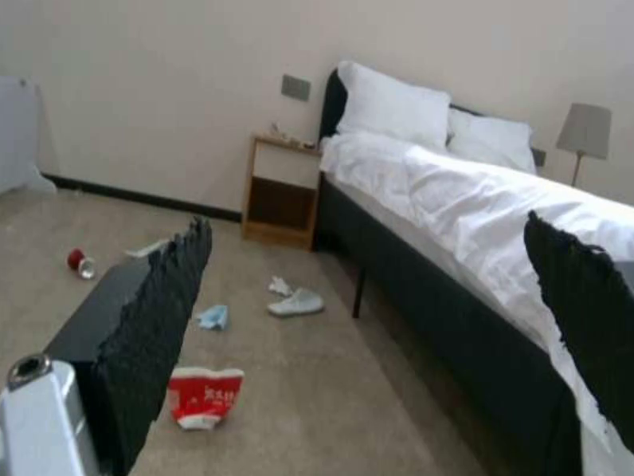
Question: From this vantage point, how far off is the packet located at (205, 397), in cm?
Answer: 89.2 centimeters

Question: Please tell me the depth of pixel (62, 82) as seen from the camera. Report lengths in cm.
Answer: 216.5 centimeters

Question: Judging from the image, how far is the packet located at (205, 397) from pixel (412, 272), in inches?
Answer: 26.5 inches

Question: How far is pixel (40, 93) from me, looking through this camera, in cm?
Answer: 215.4 centimeters

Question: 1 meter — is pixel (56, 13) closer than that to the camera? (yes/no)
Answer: No

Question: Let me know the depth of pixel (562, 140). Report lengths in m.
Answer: 2.604 meters

